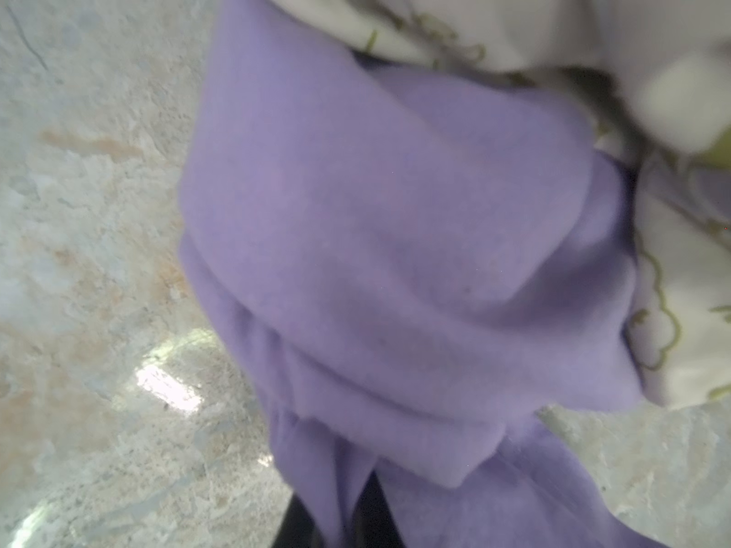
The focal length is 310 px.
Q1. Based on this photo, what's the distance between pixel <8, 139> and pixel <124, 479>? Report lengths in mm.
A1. 113

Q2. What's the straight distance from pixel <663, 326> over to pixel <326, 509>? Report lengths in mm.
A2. 98

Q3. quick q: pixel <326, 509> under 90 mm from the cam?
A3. yes

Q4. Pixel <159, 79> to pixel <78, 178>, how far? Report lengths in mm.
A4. 41

